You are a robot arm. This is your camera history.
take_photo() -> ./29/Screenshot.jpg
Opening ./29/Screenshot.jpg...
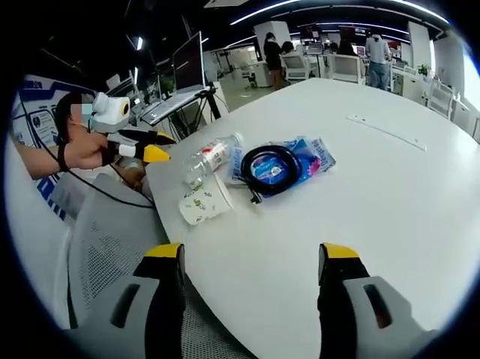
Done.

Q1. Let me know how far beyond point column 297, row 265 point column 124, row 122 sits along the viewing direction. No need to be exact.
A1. around 57 millimeters

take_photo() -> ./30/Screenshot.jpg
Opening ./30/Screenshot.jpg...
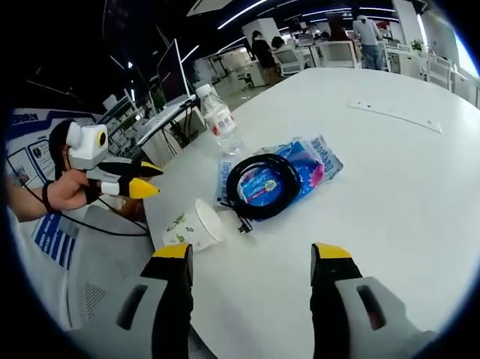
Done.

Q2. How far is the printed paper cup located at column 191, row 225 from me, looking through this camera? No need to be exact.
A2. around 189 millimeters

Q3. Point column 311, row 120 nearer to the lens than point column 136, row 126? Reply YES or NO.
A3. YES

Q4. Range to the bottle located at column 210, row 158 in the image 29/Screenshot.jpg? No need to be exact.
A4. around 339 millimeters

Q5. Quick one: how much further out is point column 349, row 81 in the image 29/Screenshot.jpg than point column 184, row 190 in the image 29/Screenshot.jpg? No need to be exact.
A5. around 1147 millimeters

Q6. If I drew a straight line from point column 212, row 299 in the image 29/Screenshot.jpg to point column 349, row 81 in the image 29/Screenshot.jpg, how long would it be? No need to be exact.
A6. around 2389 millimeters

